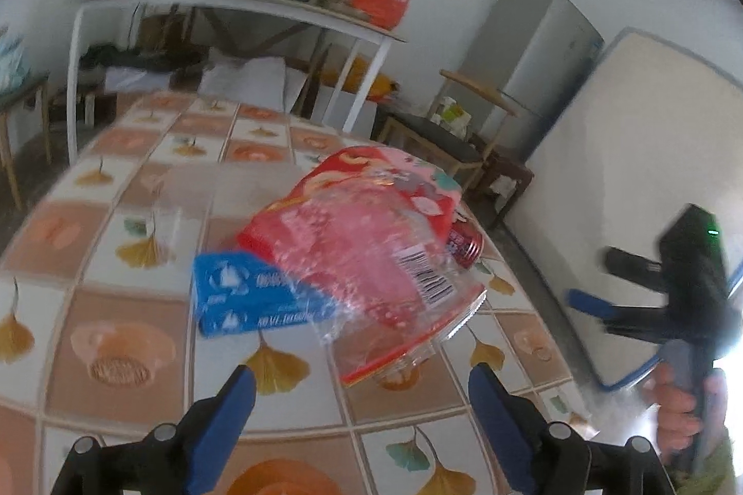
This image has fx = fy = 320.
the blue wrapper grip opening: 4.6 centimeters
